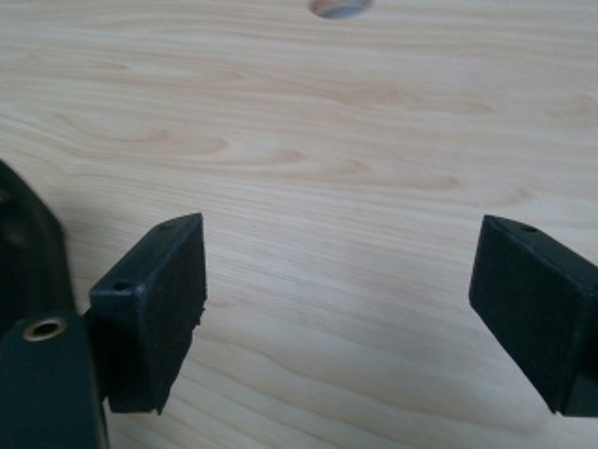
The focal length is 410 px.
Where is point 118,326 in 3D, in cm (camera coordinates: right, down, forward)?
(-3.2, 1.8, 7.0)

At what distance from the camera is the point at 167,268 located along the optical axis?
8.0cm

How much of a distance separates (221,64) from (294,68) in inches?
2.21

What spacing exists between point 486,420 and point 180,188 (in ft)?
0.60

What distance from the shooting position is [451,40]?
27.4cm

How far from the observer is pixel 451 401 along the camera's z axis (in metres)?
0.15

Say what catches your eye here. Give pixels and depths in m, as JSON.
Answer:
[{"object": "pouch", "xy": [0, 234], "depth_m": 0.153}]

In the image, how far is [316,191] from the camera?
0.21 meters

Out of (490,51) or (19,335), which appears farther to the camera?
(490,51)

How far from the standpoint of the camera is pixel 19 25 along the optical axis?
378mm

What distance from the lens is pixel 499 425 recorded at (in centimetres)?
14.4

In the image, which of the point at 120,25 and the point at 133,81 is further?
the point at 120,25

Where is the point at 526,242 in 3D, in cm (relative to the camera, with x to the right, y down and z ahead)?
(4.9, 0.4, 8.7)

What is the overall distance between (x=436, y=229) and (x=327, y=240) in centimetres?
5.2

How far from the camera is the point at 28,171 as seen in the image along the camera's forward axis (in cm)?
25.7

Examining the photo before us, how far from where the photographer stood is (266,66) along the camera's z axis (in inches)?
11.25

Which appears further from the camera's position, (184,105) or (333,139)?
(184,105)

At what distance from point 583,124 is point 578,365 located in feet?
0.64
